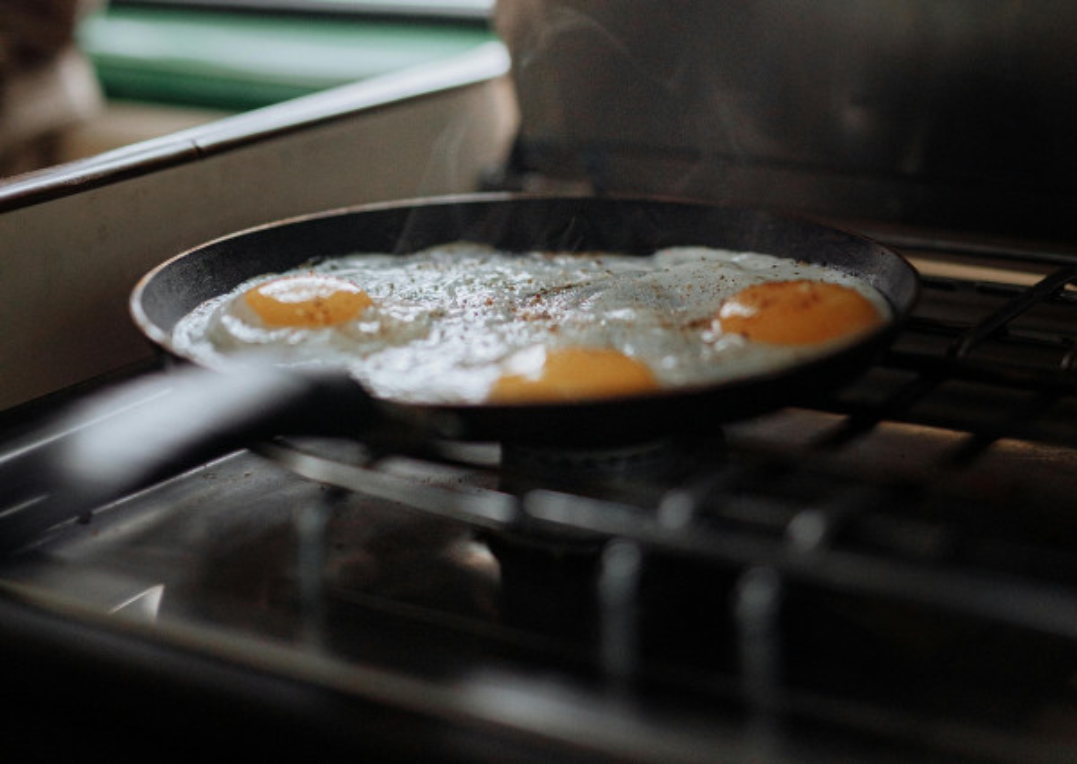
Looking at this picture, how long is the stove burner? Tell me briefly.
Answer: It comes to about 6.6 centimetres.
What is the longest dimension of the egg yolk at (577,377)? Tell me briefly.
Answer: About 4.7 centimetres, I think.
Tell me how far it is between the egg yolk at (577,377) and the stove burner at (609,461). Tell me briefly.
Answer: Best guess: 2.9 centimetres.
